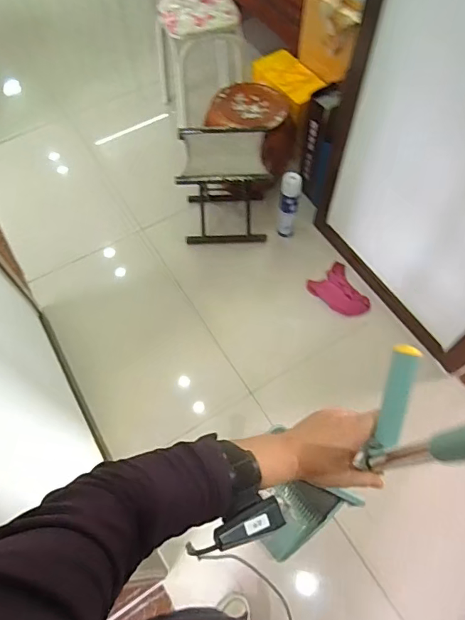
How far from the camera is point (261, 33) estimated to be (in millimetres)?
2042

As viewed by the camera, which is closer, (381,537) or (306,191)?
(381,537)

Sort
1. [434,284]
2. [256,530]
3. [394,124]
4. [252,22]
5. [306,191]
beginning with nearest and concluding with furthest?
[256,530], [394,124], [434,284], [306,191], [252,22]

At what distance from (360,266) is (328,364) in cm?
37.1

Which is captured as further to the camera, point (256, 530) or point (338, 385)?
point (338, 385)

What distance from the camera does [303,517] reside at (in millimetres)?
1148

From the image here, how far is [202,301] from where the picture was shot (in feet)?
6.471

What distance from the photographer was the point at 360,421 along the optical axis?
0.515 metres

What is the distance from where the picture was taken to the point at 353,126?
134.7cm

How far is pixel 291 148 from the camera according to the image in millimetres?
1793

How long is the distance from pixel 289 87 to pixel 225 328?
1.022 meters

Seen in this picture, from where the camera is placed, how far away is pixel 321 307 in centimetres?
165.2

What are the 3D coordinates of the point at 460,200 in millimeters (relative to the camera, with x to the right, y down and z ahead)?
(595, -285, 1184)

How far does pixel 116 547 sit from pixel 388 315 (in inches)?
55.74

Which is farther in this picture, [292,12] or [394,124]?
[292,12]

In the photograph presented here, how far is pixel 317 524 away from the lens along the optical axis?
1126 millimetres

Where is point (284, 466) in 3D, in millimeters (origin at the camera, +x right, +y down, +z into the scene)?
(53, 161, 465)

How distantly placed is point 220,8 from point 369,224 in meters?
1.021

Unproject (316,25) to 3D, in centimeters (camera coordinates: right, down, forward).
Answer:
(31.1, -105.8, 169.0)

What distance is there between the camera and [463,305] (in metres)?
1.321

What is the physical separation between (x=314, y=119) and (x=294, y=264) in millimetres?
530

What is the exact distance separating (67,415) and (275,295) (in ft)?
3.205

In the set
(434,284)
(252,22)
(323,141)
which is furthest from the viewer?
(252,22)
